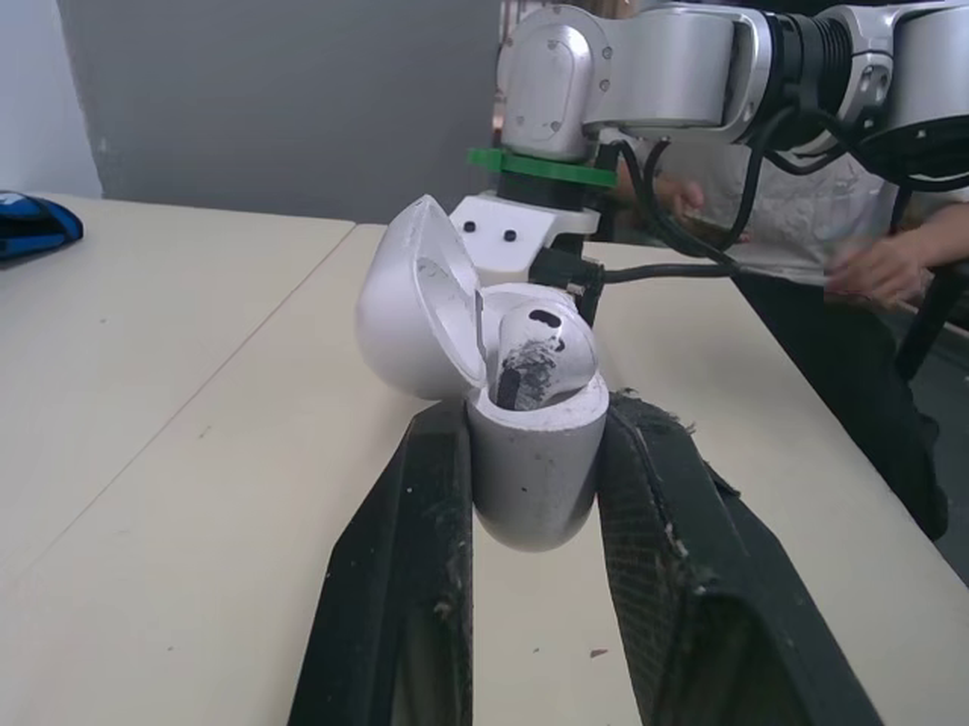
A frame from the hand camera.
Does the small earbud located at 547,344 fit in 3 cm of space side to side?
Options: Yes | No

Yes

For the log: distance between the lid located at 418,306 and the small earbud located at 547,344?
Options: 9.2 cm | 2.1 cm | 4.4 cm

2.1 cm

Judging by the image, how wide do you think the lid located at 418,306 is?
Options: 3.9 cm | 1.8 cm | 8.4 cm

1.8 cm

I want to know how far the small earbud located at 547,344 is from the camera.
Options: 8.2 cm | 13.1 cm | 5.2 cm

8.2 cm

